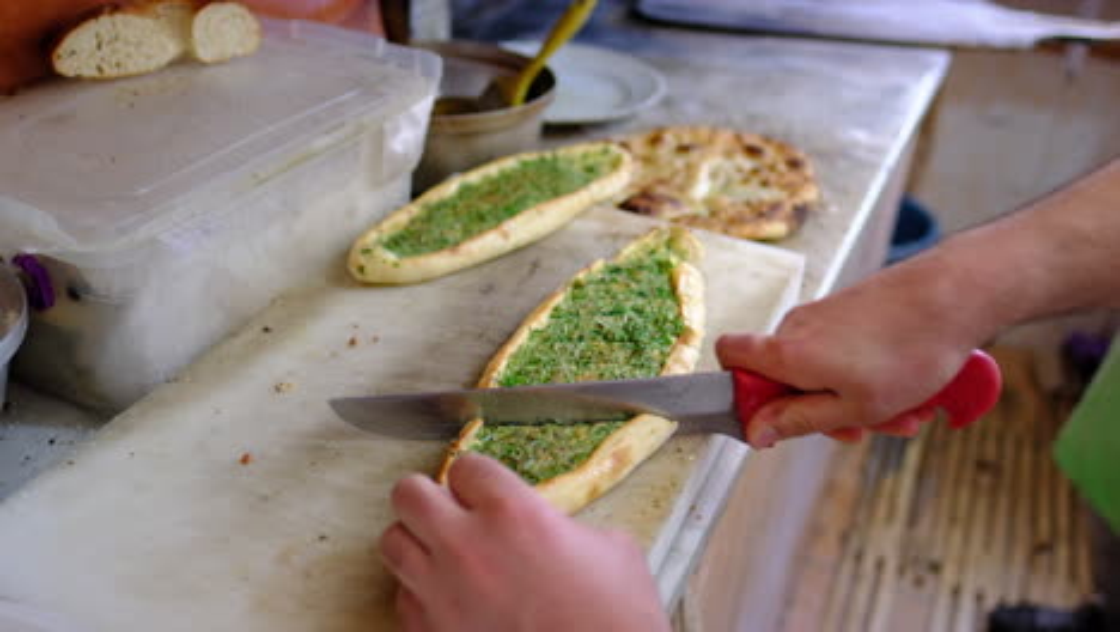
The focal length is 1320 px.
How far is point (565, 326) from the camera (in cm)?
81.3
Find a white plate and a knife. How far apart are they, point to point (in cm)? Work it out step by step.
White plate: pixel (597, 82), depth ~ 126.2 cm
Knife: pixel (632, 398), depth ~ 73.2 cm
Offset in the image plane ~ 26.9 cm
Depth offset = 126.2 - 73.2 = 53.0 cm
Total distance = sqrt(offset in the image plane**2 + depth offset**2) = sqrt(26.9**2 + 53.0**2) = 59.4 cm
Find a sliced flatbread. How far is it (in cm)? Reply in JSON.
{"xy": [597, 348], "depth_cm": 79.2}
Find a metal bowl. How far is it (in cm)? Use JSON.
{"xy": [487, 125], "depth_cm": 98.9}
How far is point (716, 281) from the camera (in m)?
0.876
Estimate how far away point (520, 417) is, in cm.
74.4
